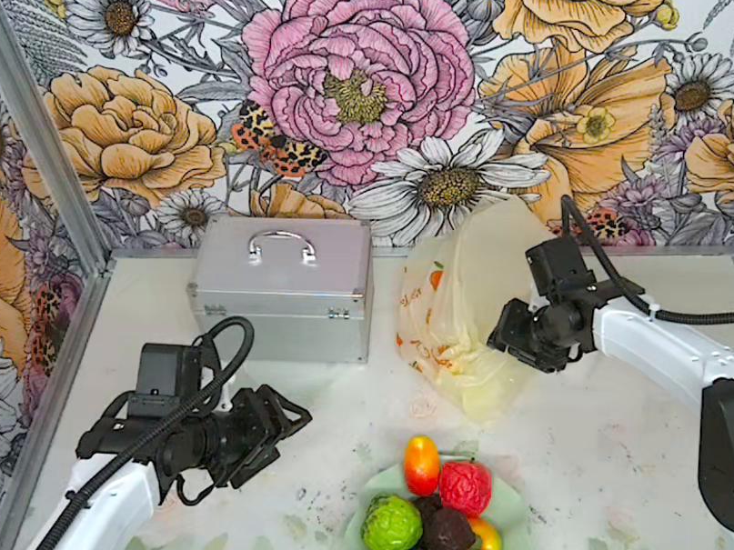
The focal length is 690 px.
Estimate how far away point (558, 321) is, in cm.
77.7
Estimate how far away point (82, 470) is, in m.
0.556
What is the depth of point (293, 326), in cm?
111.1
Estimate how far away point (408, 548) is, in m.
0.821
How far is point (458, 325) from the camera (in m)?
1.031
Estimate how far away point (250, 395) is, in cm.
75.7
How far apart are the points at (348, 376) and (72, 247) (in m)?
0.555
